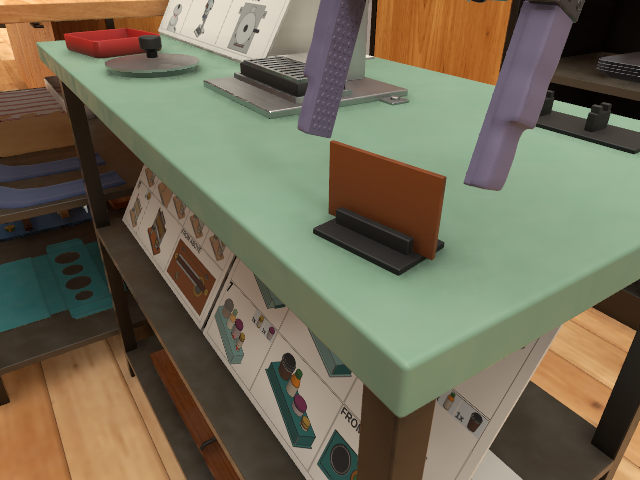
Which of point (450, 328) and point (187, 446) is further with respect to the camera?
point (187, 446)

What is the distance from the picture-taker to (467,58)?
1614mm

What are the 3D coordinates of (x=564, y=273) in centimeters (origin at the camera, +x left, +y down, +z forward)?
(-12.1, 1.7, 24.7)

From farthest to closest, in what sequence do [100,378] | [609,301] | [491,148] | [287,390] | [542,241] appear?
1. [609,301]
2. [100,378]
3. [287,390]
4. [542,241]
5. [491,148]

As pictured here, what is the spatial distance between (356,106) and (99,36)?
0.535 metres

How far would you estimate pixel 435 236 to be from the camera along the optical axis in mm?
242

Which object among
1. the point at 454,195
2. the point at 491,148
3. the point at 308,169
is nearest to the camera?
the point at 491,148

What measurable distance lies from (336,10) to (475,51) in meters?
1.486

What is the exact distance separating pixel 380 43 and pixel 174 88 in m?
1.525

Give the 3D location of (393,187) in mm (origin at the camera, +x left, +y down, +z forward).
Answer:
(-37, -26, 250)

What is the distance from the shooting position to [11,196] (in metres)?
1.040

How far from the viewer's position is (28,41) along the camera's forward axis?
9.075 ft

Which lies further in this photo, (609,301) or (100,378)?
(609,301)

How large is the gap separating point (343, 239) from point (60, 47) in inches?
30.31

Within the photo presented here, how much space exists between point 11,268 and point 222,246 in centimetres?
102.5

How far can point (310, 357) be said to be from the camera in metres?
0.561

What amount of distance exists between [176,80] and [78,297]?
0.921 metres

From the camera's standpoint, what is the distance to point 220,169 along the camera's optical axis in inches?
14.25

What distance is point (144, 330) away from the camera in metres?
1.368

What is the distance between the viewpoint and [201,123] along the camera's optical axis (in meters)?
0.460

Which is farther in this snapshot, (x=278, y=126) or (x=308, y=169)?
(x=278, y=126)

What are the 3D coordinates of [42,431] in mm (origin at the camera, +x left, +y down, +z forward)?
(595, 411, 1076)

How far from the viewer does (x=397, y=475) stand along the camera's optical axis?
269 millimetres
